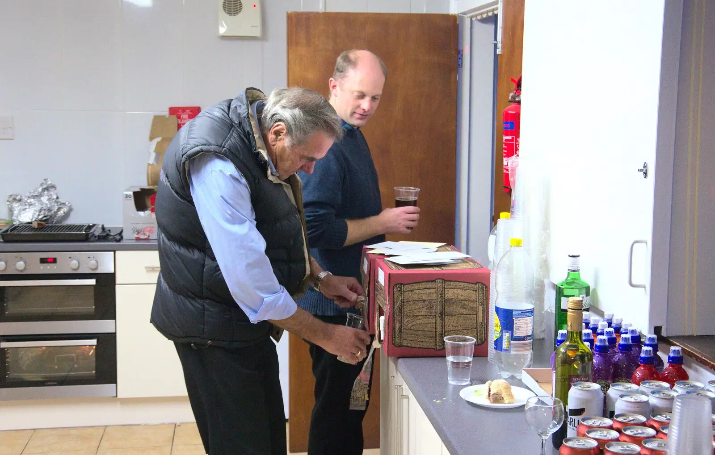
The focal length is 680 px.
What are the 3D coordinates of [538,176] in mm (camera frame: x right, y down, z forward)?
(499, -140, 1870)

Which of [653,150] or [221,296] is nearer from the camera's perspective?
[653,150]

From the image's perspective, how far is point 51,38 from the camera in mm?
3557

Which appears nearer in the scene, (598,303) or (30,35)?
(598,303)

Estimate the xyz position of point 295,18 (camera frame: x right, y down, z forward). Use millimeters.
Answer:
(-281, -943, 3055)

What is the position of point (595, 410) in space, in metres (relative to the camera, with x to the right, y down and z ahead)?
(0.39, 0.30, 1.12)

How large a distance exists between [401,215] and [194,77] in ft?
6.20

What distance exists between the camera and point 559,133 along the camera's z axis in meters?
1.78

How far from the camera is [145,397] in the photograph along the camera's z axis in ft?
11.0

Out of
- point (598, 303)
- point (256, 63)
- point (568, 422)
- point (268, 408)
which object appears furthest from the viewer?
point (256, 63)

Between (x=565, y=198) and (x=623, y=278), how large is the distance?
353 millimetres

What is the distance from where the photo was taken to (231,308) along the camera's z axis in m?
1.75

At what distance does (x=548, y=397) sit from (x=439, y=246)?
36.3 inches

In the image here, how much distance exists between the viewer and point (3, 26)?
3521 millimetres

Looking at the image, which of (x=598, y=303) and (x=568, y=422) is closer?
(x=568, y=422)

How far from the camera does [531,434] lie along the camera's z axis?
4.07 feet

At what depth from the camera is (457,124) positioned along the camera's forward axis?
3.26 metres

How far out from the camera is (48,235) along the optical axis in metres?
3.19

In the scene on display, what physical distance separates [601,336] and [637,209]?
289 mm

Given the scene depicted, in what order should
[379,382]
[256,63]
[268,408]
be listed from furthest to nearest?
[256,63] → [379,382] → [268,408]

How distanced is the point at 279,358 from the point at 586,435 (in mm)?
2560

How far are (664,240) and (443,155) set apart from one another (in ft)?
6.33

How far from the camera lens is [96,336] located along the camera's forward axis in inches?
127
